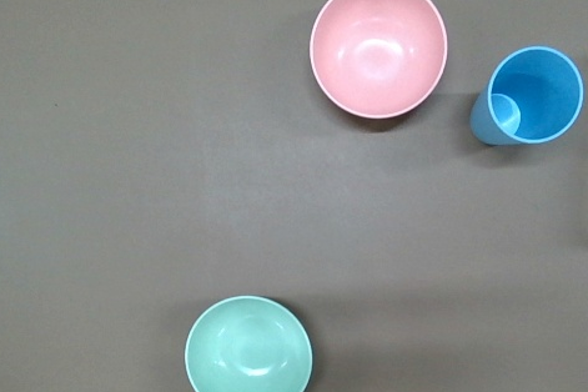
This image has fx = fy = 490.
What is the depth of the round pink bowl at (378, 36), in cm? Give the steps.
Physical span ≈ 13.6 cm
Edges: (310, 48), (446, 48)
Apparent span = 446 - 310 = 136 px
Distance = focal length · physical span / apparent span = 490 · 13.6 / 136 = 49.0 cm
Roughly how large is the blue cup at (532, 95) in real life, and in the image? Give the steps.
Physical span ≈ 8.8 cm
Edges: (480, 95), (583, 95)
Apparent span = 583 - 480 = 103 px
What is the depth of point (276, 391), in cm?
53.8
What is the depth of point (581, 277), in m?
0.540
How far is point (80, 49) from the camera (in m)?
0.542
